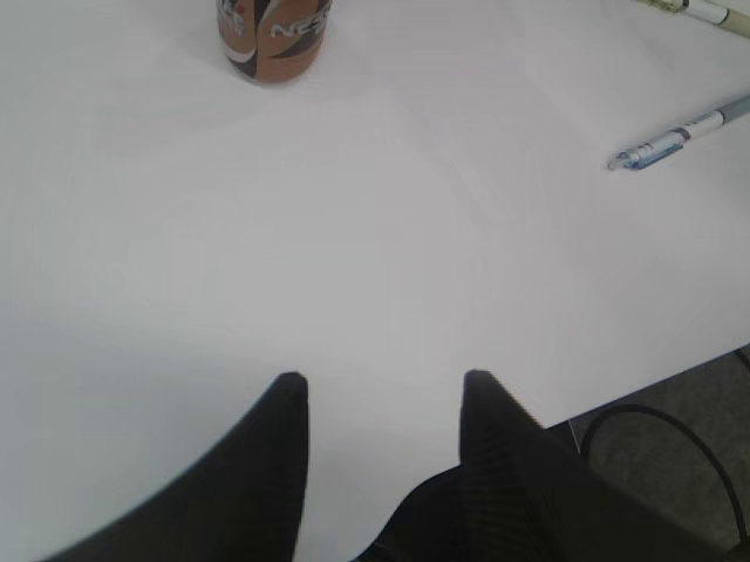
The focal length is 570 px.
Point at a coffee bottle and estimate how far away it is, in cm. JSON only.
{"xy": [275, 38], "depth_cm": 28.6}
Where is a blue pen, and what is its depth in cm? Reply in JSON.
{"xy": [680, 134], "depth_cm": 38.8}
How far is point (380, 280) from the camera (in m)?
0.34
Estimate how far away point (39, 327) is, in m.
0.29
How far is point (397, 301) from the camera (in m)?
0.34
